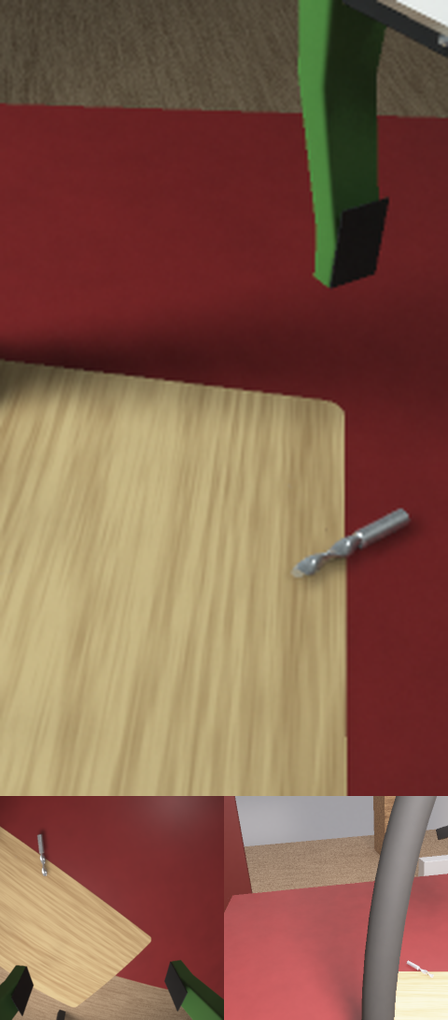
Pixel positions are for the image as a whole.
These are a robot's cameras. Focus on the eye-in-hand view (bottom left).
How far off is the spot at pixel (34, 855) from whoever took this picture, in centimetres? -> 25.6 cm.
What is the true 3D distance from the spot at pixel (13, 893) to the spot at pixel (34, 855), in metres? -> 0.083 m.
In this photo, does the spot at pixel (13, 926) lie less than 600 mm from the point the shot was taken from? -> Yes.
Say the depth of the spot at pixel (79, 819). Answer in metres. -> 0.244 m.
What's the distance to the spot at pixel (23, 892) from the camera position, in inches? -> 10.9 in.
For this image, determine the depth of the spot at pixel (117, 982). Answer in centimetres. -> 120.2 cm.
